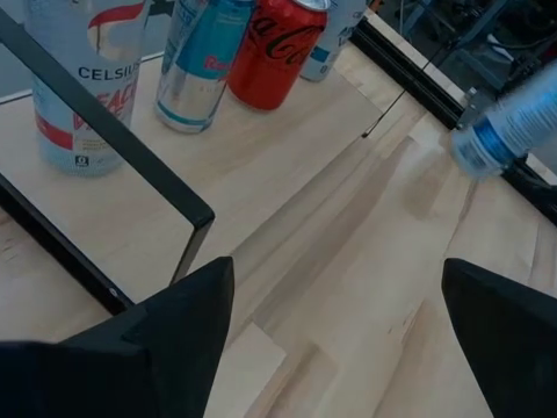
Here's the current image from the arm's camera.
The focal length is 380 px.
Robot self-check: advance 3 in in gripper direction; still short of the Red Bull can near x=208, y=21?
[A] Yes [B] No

[A]

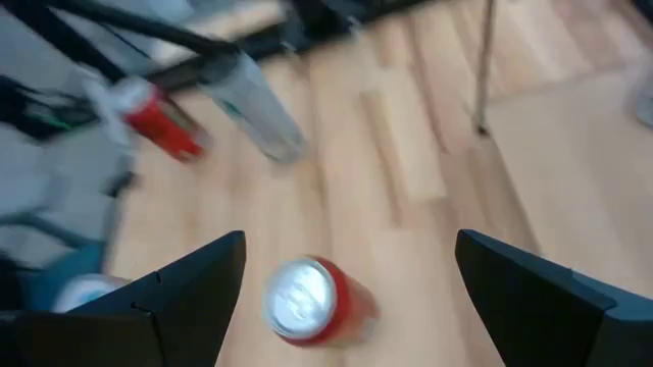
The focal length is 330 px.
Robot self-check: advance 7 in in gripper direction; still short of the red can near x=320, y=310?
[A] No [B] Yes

[A]

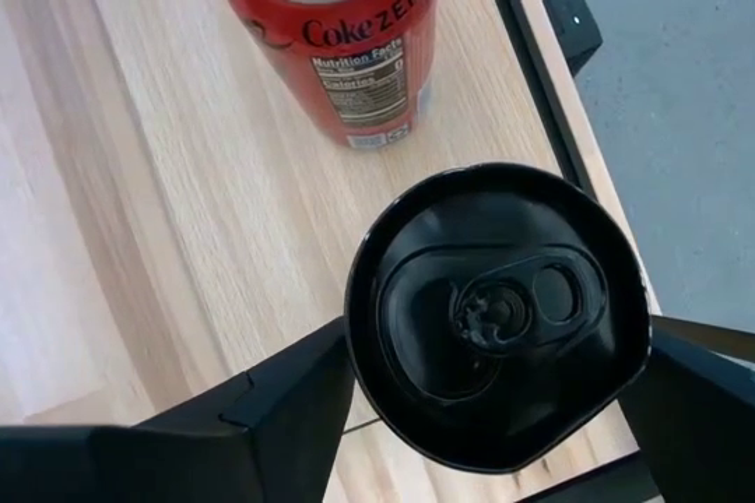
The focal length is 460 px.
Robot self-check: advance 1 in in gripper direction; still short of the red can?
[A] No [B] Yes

[B]

